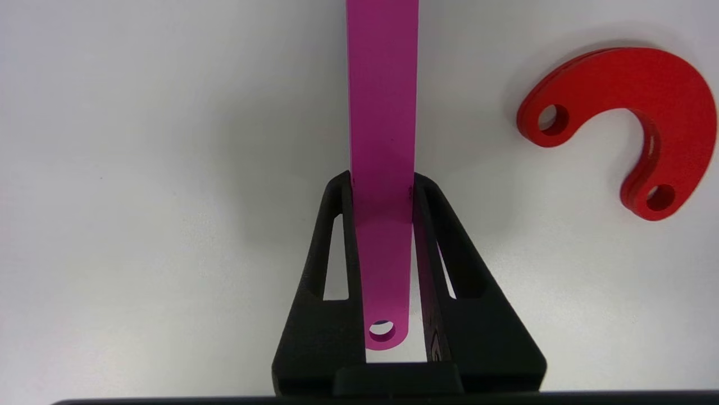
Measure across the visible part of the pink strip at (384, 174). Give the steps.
Physical size ~ 1.9 cm
Edges: (351, 174), (413, 174)
Size in pixels = 413 - 351 = 62 px
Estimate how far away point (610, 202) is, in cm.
13.4
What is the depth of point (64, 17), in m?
0.112
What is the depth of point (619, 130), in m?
0.126
